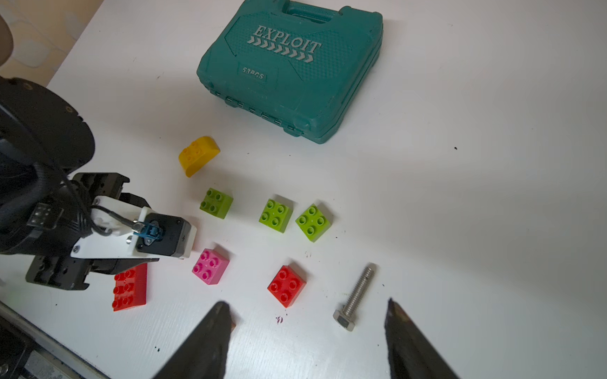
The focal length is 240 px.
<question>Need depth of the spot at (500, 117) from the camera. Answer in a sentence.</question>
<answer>Along the camera's viewing axis, the spot at (500, 117) is 0.296 metres out.</answer>
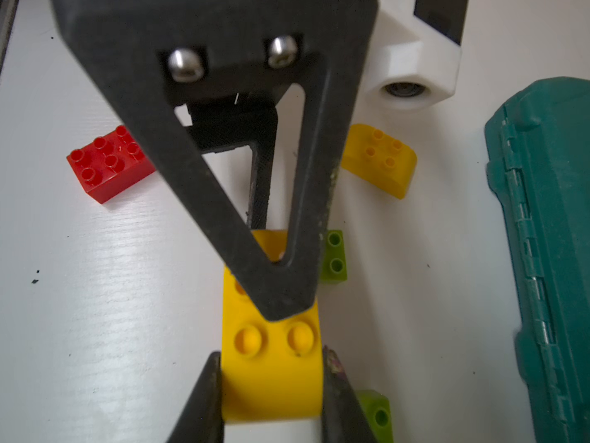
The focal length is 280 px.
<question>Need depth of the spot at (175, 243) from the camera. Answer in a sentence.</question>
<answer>Along the camera's viewing axis, the spot at (175, 243) is 0.188 metres out.</answer>
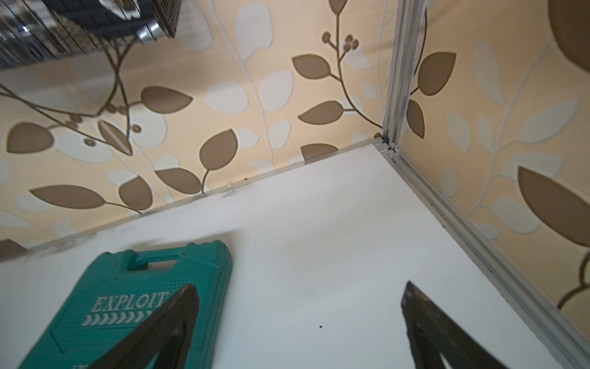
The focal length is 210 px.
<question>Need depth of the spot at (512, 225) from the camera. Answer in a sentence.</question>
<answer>Along the camera's viewing axis, the spot at (512, 225) is 0.291 metres out.</answer>
